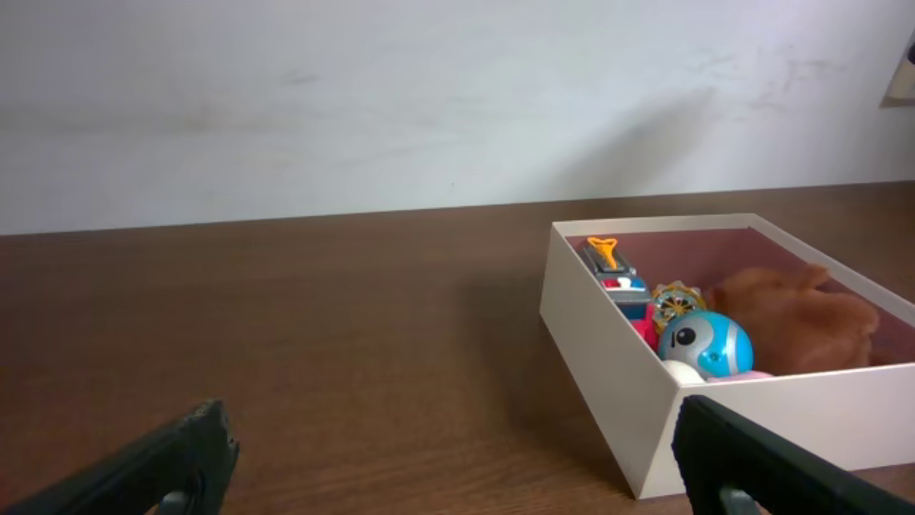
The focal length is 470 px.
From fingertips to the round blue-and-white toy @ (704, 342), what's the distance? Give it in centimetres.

Distance is 25.7 centimetres.

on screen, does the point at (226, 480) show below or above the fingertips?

The point at (226, 480) appears below the fingertips in the image.

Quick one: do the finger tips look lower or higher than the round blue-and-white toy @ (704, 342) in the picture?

The finger tips are lower in the picture.

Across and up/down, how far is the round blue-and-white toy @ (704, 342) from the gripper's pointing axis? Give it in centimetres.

Shift 15.7 centimetres to the right and 10.7 centimetres down.

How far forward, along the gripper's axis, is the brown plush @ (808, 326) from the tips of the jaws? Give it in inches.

Around 7.0 inches to go.

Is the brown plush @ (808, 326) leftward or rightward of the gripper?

Looks like right.

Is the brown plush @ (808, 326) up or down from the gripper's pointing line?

For pointing at the brown plush @ (808, 326), the required vertical shift in the gripper frame is down.

